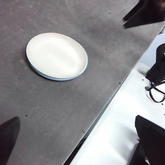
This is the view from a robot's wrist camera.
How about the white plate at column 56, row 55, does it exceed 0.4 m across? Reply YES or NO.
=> NO.
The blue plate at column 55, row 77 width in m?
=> 0.205 m, roughly.
